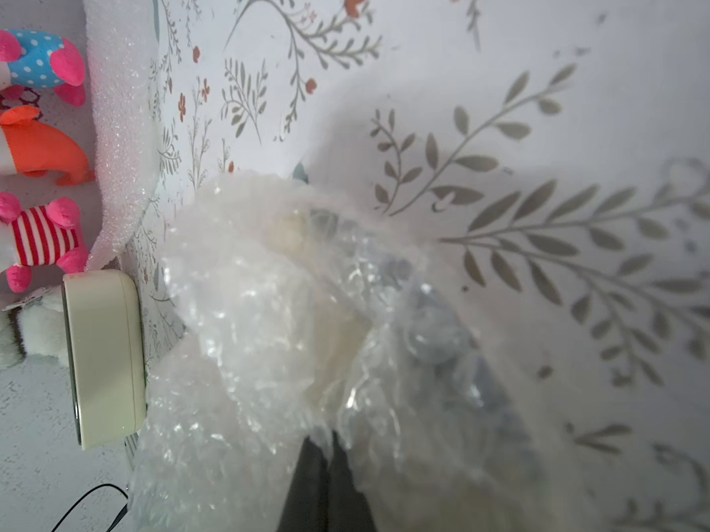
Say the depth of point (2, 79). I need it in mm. Approximately 403 mm
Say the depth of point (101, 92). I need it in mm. Approximately 395 mm
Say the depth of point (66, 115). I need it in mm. Approximately 486 mm
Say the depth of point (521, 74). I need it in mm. Approximately 74 mm
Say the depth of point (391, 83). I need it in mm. Approximately 97 mm
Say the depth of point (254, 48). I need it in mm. Approximately 149 mm
